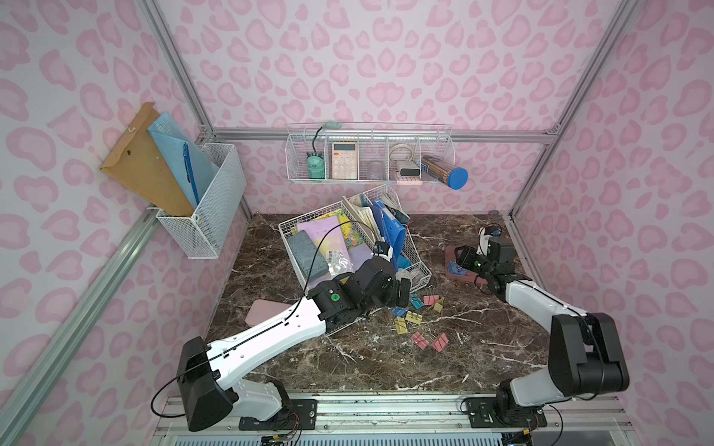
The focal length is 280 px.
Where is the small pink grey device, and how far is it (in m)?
(409, 175), 0.909 m
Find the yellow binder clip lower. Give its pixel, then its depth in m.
(401, 321), 0.907 m
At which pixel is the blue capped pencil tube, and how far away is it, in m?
(457, 178), 0.850 m
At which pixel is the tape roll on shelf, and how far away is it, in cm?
(398, 145), 97.1 cm
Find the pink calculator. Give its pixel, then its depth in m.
(344, 163), 0.966 m
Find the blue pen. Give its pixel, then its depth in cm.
(190, 177), 68.8 cm
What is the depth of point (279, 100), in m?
0.90
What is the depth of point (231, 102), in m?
0.90
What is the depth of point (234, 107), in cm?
90.6
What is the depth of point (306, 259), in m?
0.77
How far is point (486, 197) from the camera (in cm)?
121.4
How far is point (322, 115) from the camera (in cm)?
93.9
